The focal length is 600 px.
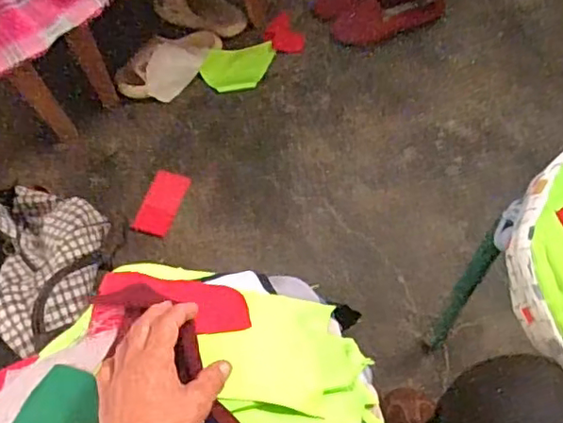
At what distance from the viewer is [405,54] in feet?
4.022

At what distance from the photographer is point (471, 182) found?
1051 millimetres

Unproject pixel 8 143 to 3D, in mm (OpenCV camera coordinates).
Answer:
(-521, -131, 1150)

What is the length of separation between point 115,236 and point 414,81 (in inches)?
25.46

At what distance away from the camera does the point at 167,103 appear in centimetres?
121.8

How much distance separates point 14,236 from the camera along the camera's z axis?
1003mm

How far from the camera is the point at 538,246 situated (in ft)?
1.550

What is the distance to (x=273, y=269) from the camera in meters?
1.027

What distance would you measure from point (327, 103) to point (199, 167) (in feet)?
0.931

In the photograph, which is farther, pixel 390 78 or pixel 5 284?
pixel 390 78

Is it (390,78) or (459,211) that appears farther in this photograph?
(390,78)

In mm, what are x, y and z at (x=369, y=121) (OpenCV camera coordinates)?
(168, -173, 1155)

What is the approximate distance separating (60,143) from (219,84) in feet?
1.099

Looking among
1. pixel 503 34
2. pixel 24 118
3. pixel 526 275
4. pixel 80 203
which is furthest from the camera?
pixel 503 34

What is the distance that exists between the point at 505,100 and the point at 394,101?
20.4 centimetres

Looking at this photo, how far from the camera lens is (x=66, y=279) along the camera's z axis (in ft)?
3.076

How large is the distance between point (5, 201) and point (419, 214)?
0.724 metres

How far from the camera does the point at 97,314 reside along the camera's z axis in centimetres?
59.1

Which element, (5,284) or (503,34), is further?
(503,34)

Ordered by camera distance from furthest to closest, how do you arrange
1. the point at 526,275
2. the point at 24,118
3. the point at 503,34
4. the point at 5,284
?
the point at 503,34
the point at 24,118
the point at 5,284
the point at 526,275

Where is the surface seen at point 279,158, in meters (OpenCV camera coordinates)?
(-0.004, -0.100, 1.124)

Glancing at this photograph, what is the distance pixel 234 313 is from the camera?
1.853ft
